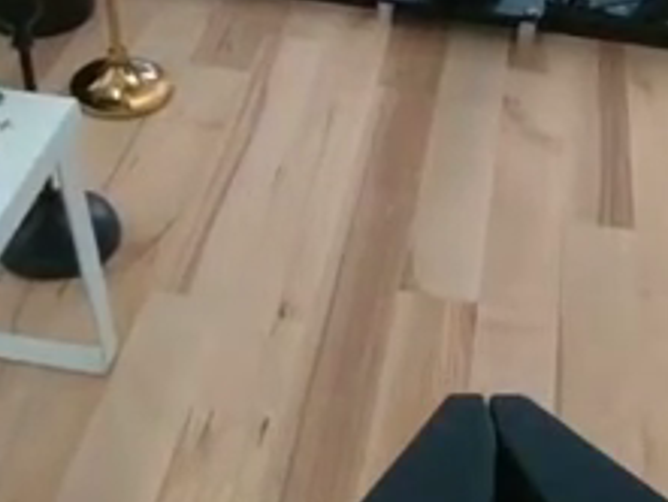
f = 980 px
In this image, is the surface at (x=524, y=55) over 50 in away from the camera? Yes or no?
No
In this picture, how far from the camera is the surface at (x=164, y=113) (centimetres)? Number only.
69.3
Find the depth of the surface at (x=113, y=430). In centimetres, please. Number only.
49.1
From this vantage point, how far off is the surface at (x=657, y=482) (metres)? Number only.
0.473
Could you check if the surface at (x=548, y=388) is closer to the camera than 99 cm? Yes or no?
Yes
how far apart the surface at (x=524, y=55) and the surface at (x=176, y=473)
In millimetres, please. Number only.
448
